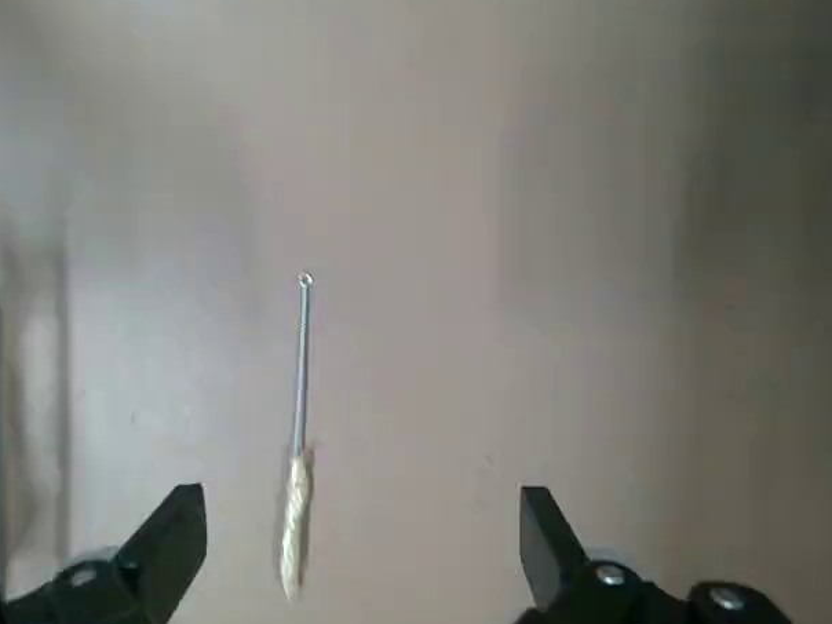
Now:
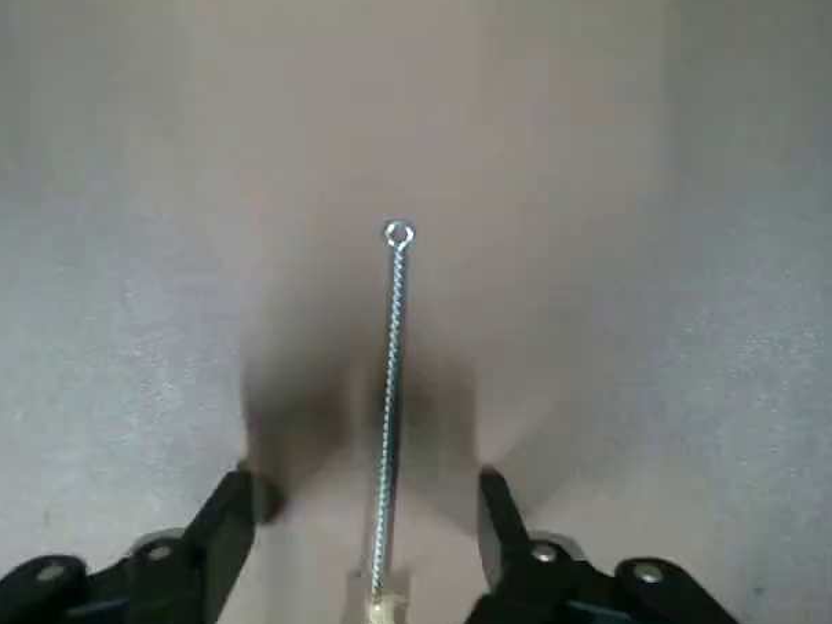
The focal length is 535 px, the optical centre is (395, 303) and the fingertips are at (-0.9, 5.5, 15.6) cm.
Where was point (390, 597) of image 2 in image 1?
[303, 453]
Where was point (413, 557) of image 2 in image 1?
[321, 437]
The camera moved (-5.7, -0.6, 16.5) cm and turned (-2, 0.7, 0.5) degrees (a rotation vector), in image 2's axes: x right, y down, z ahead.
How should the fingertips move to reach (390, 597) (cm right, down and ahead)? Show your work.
In image 1: (303, 453)
Lens distortion: small
Without the rotation = (303, 453) rotated by (2, -0.7, -0.5) degrees = (298, 434)
Disparity in y = 434 − 597 = -163 px
Pixels from centre = 434 − 303 = 131 px
Depth = (focal length × move down − pixels from centre × move ahead) ÷ disparity = (535 × (-0.6) − 131 × 16.5) ÷ (-163) = (-321 − 2161.5) ÷ (-163) = -2482.5 ÷ (-163) = 15.2 cm
Right of the camera = (x − centre x) × depth ÷ focal length = (390 − 395) × 15.2 ÷ 535 = -0.1 cm
Down from the camera = (y − centre y) × depth ÷ focal length = (597 − 303) × 15.2 ÷ 535 = 8.4 cm
Offset = (right, down, depth) − fingertips = (-0.1, 8.4, 15.2) − (-0.9, 5.5, 15.6) = (0.8, 2.9, -0.4) cm
Is that point where the fingertips would close? no
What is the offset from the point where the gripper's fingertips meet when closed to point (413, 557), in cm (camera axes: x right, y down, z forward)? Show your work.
In image 1: (321, 437)
Lens distortion: small
Without the rotation = (321, 437) rotated by (2, -0.7, -0.5) degrees = (316, 418)
Disparity in y = 418 − 557 = -139 px
Pixels from centre = 418 − 303 = 115 px
Depth = (focal length × move down − pixels from centre × move ahead) ÷ disparity = (535 × (-0.6) − 115 × 16.5) ÷ (-139) = (-321 − 1897.5) ÷ (-139) = -2218.5 ÷ (-139) = 16.0 cm
Right of the camera = (x − centre x) × depth ÷ focal length = (413 − 395) × 16.0 ÷ 535 = 0.5 cm
Down from the camera = (y − centre y) × depth ÷ focal length = (557 − 303) × 16.0 ÷ 535 = 7.6 cm
Offset = (right, down, depth) − fingertips = (0.5, 7.6, 16.0) − (-0.9, 5.5, 15.6) = (1.4, 2.1, 0.4) cm
Is that point where the fingertips would close? no
